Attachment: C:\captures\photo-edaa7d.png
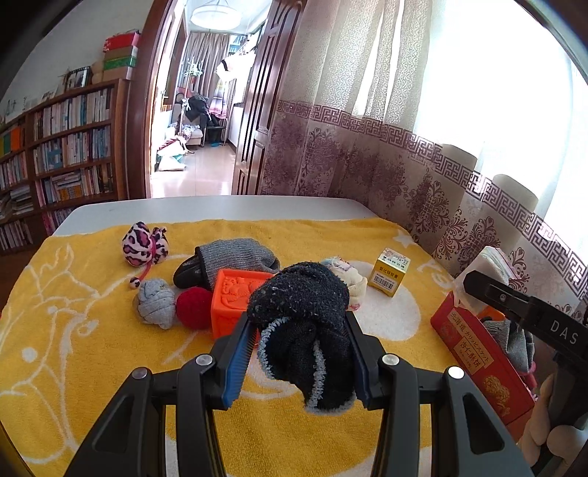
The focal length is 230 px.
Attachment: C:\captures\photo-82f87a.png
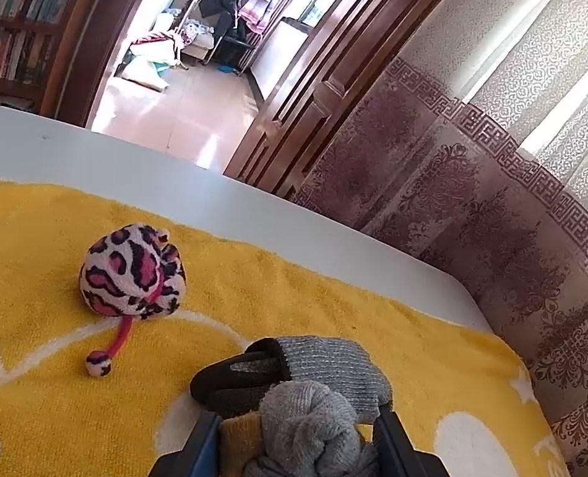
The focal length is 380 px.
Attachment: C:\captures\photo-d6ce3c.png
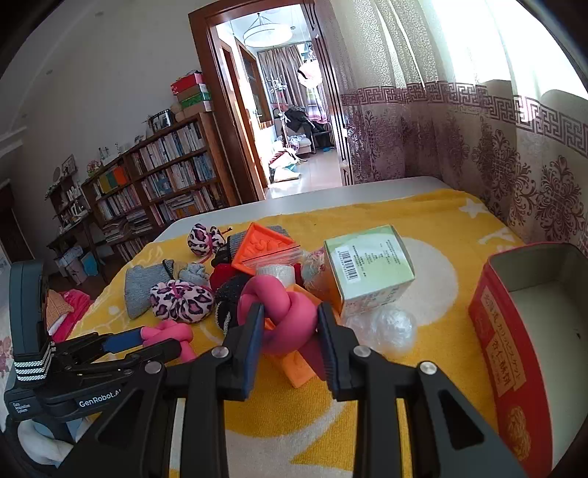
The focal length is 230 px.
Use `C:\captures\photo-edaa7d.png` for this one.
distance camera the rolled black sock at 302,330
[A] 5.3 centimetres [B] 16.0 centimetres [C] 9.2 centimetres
[C] 9.2 centimetres
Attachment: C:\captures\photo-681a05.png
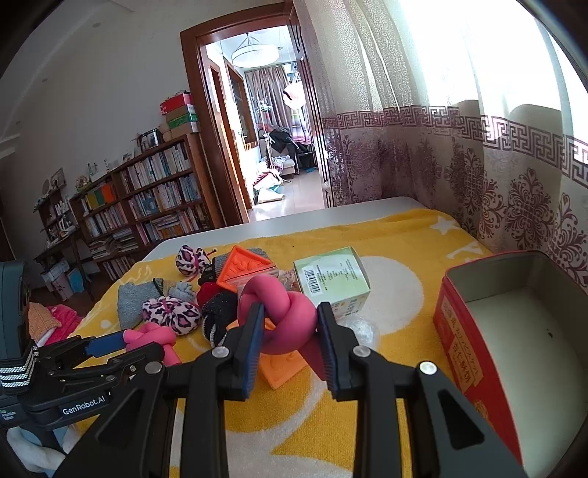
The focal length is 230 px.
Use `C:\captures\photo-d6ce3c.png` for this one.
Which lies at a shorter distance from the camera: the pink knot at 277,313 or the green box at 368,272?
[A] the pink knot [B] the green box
[A] the pink knot
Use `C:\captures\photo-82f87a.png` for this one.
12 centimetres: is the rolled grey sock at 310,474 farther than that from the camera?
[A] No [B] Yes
[A] No
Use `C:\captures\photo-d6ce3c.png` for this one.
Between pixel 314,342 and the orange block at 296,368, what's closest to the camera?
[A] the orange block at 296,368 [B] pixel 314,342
[B] pixel 314,342
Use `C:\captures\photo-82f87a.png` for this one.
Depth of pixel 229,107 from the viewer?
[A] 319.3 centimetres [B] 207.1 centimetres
[A] 319.3 centimetres
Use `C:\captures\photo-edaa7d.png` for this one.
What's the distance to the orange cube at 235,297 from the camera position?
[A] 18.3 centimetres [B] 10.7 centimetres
[A] 18.3 centimetres
